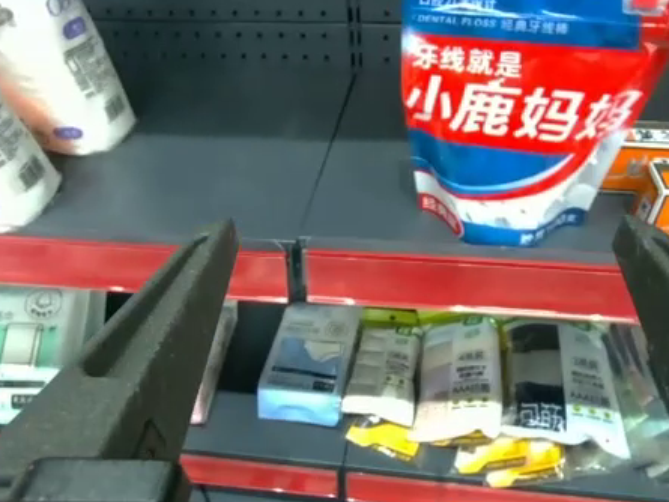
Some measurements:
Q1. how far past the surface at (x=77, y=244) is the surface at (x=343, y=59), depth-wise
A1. 6.1 in

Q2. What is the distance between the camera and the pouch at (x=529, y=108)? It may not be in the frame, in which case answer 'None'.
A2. 10.6 in

